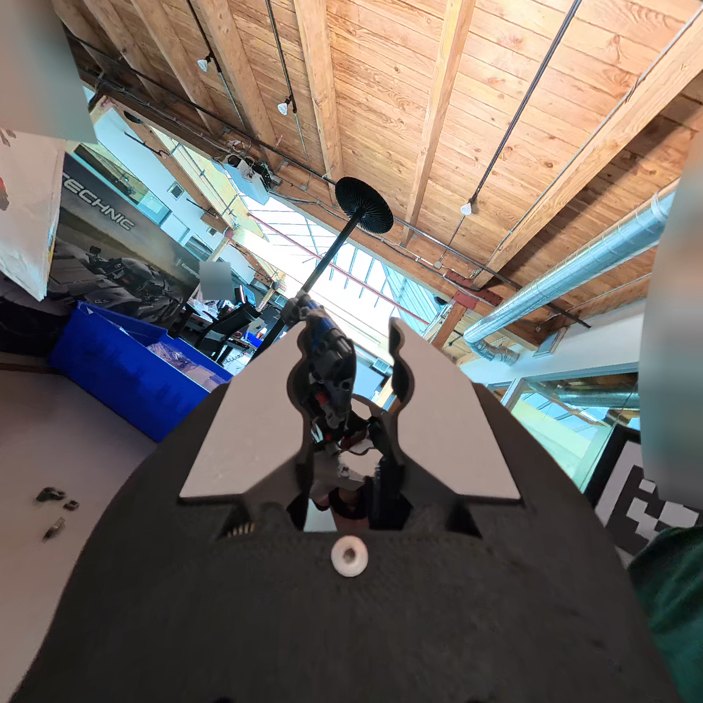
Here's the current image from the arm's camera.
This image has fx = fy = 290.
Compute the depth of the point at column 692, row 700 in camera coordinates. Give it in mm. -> 171 millimetres
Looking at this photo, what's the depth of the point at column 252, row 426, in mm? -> 78 millimetres
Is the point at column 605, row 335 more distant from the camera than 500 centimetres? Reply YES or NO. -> NO
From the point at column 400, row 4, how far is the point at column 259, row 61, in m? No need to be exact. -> 1.98 metres
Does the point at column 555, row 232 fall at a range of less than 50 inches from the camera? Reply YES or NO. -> NO
